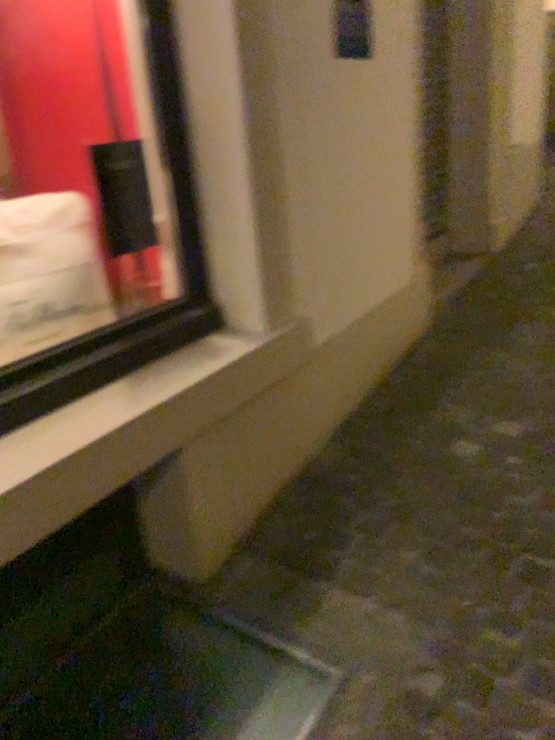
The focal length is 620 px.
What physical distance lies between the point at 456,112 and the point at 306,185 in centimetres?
216

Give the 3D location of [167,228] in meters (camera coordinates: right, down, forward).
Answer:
(-0.33, -0.40, 1.87)

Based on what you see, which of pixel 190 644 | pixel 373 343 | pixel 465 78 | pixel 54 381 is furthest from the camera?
pixel 465 78

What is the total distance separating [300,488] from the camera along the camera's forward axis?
2.13 meters

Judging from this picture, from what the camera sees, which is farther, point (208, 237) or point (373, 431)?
point (373, 431)

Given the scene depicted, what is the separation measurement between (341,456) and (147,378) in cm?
90

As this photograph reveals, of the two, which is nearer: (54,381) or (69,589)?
(54,381)

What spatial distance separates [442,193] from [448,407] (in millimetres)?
2032

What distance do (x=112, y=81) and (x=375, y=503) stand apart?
1.54 metres

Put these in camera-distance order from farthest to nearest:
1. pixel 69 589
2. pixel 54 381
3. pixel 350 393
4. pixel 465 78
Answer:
pixel 465 78 → pixel 350 393 → pixel 69 589 → pixel 54 381

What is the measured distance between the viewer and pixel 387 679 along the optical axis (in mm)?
1472

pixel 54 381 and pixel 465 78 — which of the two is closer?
pixel 54 381

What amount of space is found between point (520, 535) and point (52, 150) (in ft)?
6.43

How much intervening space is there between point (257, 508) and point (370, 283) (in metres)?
1.17

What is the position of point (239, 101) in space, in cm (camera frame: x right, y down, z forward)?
(-10, -73, 175)

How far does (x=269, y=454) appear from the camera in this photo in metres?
2.15

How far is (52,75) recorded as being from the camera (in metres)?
2.01

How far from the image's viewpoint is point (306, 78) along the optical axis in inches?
80.5

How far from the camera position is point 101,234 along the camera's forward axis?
204 cm

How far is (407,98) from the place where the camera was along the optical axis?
3.91 metres

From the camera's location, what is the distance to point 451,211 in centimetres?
402

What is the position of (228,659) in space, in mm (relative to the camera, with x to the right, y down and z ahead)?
(-120, 747, 1568)

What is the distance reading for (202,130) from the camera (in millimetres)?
1721
